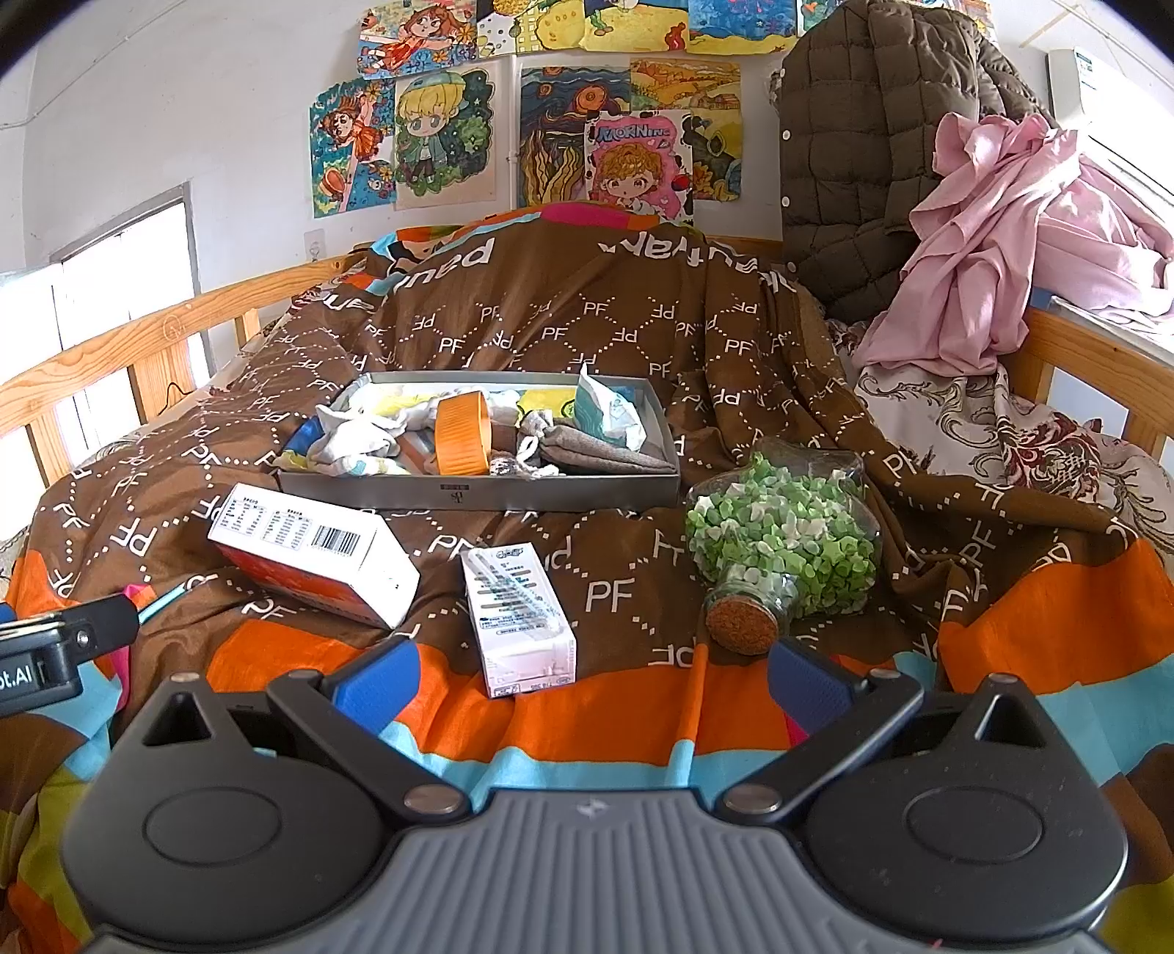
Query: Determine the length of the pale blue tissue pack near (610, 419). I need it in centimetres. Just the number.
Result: 7.4
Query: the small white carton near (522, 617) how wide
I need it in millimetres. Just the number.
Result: 53
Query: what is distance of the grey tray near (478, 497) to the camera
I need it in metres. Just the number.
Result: 0.432
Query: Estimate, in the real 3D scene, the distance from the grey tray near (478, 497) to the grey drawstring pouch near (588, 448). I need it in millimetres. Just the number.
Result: 98
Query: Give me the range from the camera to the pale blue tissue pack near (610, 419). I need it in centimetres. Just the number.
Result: 46.3
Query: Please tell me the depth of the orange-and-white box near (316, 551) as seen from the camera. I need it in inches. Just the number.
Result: 11.2
